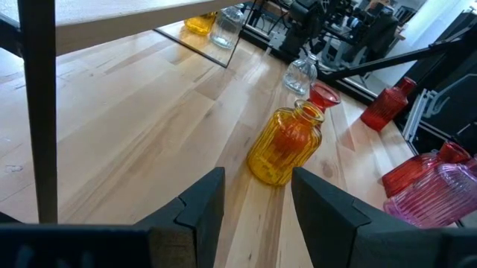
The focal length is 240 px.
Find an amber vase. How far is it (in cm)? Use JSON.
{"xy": [288, 141], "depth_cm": 24.9}
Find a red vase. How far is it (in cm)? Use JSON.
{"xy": [380, 112], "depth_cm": 55.9}
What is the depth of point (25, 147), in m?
0.196
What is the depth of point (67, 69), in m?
0.286
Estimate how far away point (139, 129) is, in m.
0.263
